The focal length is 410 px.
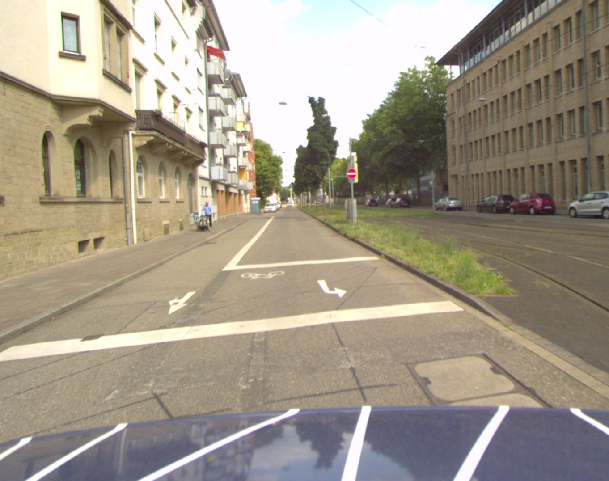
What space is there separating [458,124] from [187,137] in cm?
3296

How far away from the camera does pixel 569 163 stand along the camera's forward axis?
86.0 feet

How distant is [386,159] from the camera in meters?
51.2

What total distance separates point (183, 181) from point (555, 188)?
1027 inches

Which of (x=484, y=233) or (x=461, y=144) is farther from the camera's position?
(x=461, y=144)

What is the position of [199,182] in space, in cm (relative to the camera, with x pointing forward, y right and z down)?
(2952, -694, -414)

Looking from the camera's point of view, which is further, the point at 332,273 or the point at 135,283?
the point at 135,283

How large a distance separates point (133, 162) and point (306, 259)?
9960mm

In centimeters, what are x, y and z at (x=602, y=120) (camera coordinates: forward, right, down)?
(2345, 1965, -779)

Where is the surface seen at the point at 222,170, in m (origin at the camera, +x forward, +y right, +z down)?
(34.07, -6.26, -5.72)

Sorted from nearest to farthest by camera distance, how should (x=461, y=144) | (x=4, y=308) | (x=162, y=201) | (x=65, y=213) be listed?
(x=4, y=308)
(x=65, y=213)
(x=162, y=201)
(x=461, y=144)

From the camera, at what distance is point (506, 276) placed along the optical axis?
7375 millimetres

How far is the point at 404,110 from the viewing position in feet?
158

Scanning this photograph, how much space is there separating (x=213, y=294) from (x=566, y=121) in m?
28.9

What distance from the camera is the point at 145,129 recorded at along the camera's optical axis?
17.6 metres

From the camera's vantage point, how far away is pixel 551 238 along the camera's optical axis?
12.4 metres

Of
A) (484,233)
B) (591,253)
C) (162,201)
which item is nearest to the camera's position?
(591,253)

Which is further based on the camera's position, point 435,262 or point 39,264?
point 39,264

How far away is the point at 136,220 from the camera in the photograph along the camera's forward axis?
17.9m

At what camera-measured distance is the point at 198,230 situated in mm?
25155

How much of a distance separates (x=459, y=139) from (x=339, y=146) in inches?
738

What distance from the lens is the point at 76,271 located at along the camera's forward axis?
1196 cm

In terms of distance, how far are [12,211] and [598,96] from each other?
96.9 ft
